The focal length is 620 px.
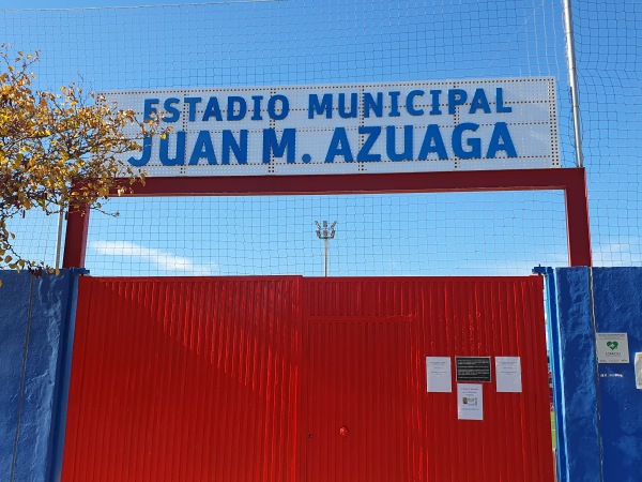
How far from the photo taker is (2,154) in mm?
5680

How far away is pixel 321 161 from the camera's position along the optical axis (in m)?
7.51

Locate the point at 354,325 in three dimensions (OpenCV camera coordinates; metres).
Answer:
(0.36, 0.90, 6.67)

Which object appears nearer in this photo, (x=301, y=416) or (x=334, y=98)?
(x=301, y=416)

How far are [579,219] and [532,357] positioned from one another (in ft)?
5.48

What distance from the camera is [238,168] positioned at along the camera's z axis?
24.9ft

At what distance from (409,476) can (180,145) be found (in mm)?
4675

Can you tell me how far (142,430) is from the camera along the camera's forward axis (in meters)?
6.73

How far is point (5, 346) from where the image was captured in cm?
693

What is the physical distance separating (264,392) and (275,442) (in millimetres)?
530

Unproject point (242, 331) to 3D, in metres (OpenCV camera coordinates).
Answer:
(-0.86, 0.99, 6.81)

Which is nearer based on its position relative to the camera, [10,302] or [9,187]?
[9,187]

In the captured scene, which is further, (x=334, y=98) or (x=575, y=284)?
(x=334, y=98)

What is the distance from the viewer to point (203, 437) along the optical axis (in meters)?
6.65

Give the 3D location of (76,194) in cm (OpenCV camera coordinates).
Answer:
(-254, -48, 645)

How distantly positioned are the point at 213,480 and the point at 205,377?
107cm

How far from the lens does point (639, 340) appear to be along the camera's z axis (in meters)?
6.26

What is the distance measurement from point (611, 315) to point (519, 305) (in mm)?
895

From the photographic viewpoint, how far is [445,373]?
648 cm

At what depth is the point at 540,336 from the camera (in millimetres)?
6508

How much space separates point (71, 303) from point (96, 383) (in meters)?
0.97
